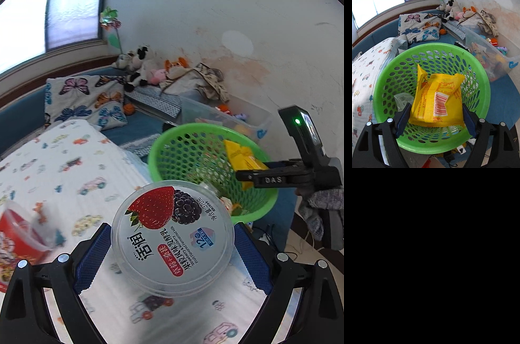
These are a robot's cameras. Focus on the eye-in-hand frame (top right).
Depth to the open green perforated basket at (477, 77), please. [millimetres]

159 millimetres

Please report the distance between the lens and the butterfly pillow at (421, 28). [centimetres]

81.0 centimetres

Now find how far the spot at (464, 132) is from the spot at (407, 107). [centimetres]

9.5 centimetres

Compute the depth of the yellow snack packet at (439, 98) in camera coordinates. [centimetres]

10.1 centimetres

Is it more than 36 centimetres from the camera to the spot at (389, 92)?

no

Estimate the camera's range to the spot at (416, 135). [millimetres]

158 millimetres

